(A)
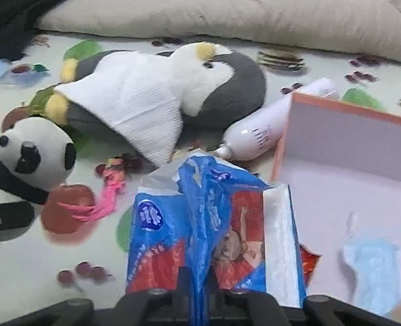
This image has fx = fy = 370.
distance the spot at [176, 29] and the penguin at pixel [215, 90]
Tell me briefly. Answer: Somewhere around 267 mm.
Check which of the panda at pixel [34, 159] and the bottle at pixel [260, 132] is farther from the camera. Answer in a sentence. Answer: It's the bottle.
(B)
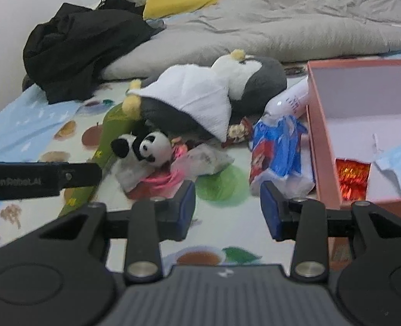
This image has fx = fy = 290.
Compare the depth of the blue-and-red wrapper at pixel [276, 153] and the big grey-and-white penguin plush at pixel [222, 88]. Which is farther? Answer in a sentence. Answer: The big grey-and-white penguin plush is deeper.
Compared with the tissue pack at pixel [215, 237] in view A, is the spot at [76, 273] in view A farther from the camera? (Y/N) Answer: Y
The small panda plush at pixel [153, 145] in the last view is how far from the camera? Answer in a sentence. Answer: The camera is 453 mm from the small panda plush at pixel [153, 145] in the last view.
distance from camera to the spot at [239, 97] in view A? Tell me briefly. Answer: Roughly 502 mm from the viewpoint.
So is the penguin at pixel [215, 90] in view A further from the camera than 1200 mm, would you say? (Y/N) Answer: N
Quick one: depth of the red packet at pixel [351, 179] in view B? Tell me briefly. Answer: 349 mm from the camera.
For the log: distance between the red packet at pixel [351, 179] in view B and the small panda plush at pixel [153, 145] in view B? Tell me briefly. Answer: Best guess: 301 mm.
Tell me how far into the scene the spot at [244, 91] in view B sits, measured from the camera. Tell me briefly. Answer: 501 mm or so.
